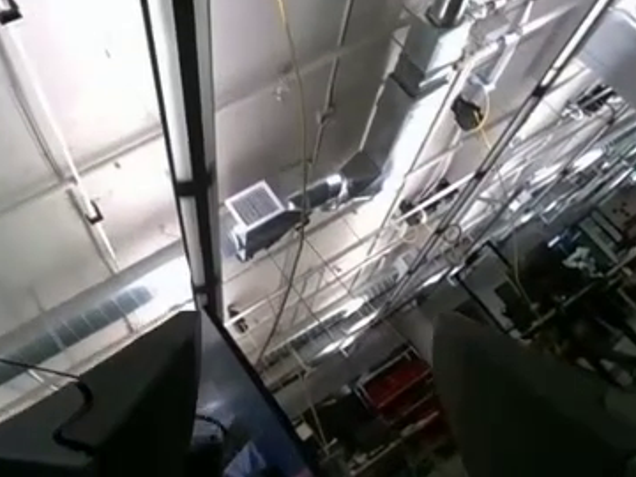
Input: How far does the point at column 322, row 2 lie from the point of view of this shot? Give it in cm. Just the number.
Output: 321.9
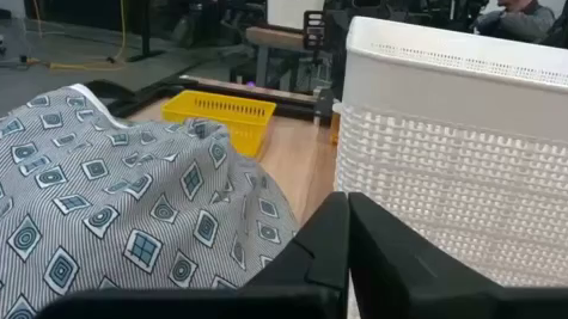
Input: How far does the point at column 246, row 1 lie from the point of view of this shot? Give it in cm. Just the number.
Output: 487.3
